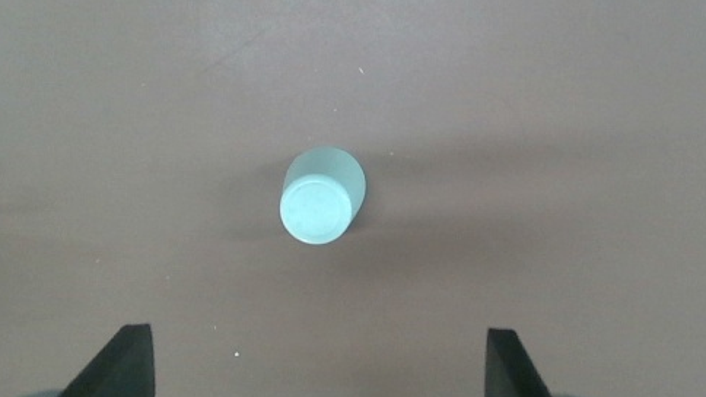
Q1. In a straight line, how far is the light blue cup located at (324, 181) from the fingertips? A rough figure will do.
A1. 11 in

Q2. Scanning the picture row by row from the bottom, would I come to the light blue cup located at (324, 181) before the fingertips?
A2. no

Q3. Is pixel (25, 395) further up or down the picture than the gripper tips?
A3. down

